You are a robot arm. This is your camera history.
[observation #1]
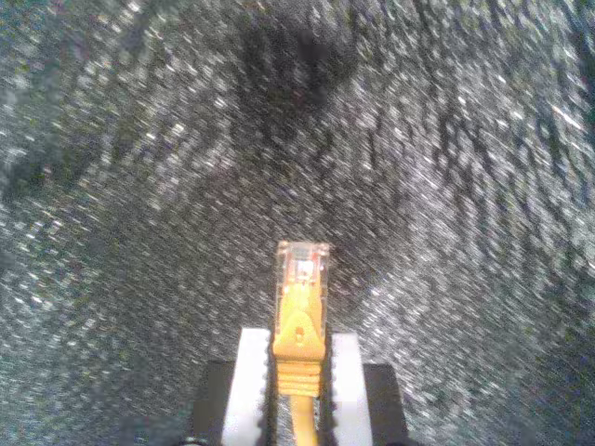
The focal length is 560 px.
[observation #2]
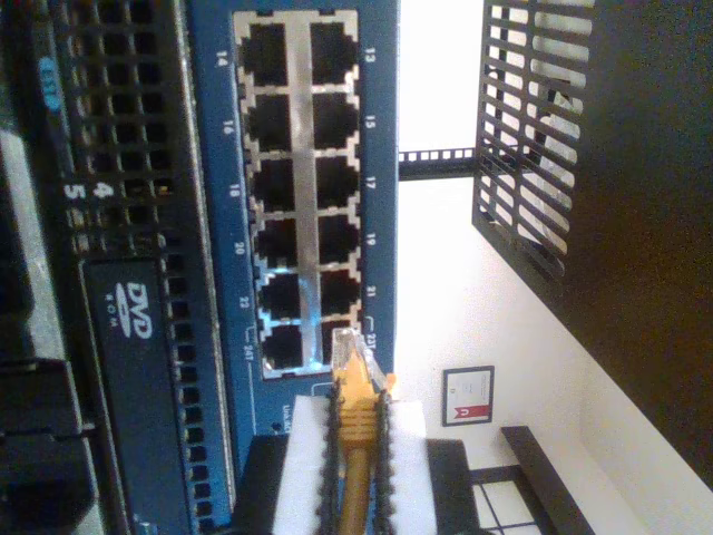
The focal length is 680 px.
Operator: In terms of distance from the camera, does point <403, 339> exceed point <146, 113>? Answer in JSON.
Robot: {"result": true}
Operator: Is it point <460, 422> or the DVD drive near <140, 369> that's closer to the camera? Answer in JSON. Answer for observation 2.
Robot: {"result": "DVD drive near <140, 369>"}
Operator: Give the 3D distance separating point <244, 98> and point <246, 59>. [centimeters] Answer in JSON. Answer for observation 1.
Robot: {"result_cm": 2.3}
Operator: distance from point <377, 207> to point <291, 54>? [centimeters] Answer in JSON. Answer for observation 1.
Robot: {"result_cm": 10.6}
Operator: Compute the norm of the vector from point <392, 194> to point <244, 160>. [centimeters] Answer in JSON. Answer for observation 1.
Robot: {"result_cm": 9.3}
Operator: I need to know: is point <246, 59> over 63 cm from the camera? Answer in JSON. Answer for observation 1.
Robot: {"result": false}
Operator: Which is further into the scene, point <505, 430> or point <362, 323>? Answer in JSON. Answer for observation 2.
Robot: {"result": "point <505, 430>"}
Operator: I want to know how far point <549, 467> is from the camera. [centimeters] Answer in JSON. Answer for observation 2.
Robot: {"result_cm": 479.9}
